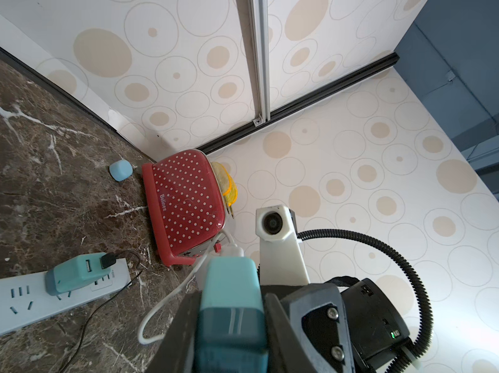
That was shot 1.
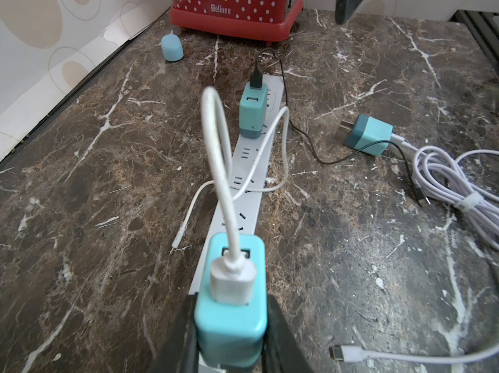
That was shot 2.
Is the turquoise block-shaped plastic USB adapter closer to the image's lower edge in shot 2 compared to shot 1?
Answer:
No.
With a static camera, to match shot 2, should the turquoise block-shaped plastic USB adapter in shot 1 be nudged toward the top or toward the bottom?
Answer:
Toward the top.
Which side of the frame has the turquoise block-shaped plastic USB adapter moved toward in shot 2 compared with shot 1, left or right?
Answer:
Right.
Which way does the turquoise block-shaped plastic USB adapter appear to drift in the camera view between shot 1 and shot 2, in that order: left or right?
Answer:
Right.
